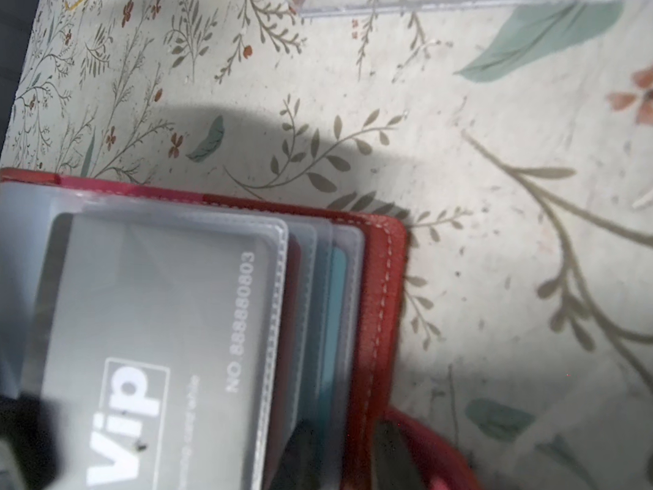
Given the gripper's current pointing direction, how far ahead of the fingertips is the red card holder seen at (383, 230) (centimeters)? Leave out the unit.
2.5
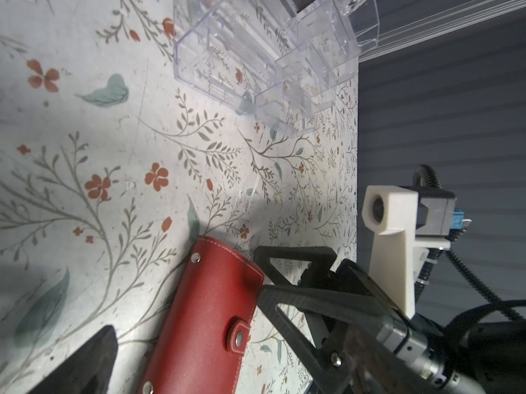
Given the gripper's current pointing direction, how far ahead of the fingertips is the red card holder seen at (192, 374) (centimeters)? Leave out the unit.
1.7
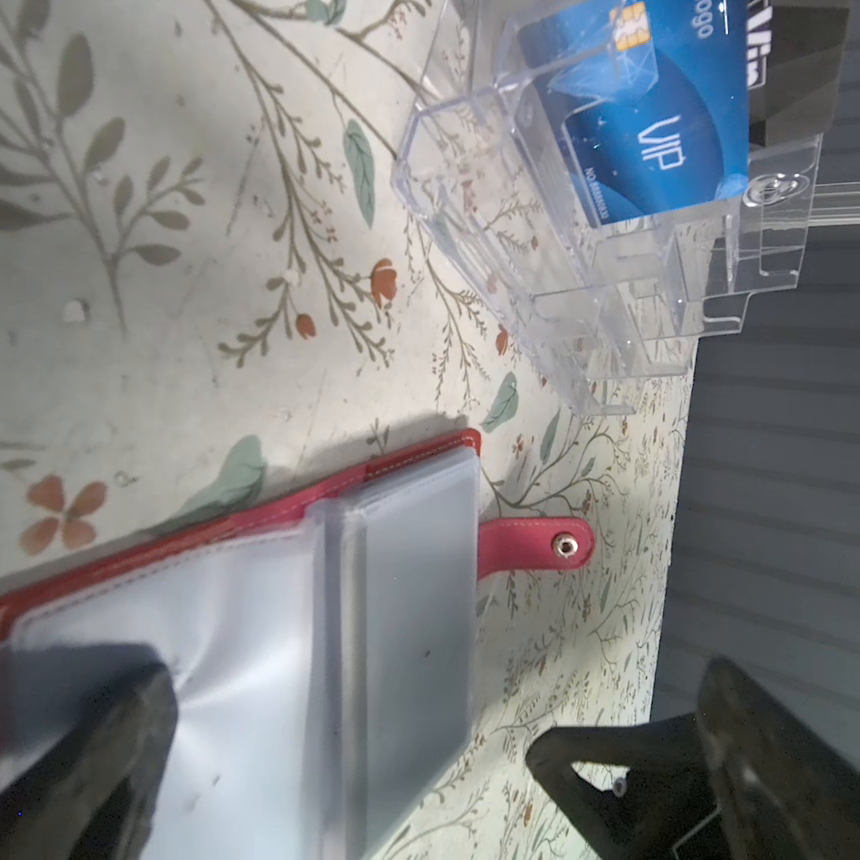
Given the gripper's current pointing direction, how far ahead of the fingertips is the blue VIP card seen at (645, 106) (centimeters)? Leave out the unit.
11.0
